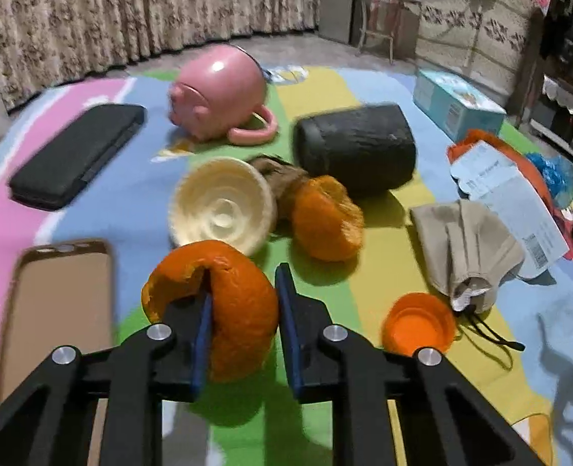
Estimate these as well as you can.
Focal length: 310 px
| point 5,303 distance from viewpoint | 13 cm |
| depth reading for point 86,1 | 125 cm |
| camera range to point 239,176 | 17 cm |
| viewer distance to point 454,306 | 15 cm |
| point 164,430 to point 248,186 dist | 13 cm |
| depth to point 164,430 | 11 cm |
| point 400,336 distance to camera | 15 cm |
